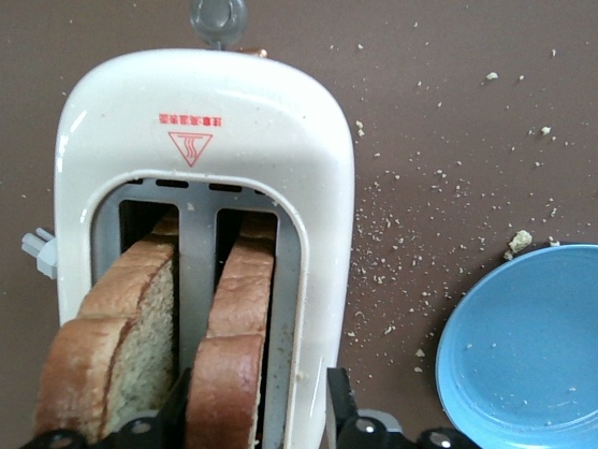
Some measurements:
1. I need to know if point (143, 309) is closer than 20cm to the camera. Yes or no?
Yes
2. What's farther from the viewpoint: point (340, 226) or point (45, 112)? Tell me briefly.
Point (45, 112) is more distant.
3. Range to point (569, 371)? Tell me briefly.
Roughly 35.3cm from the viewpoint.
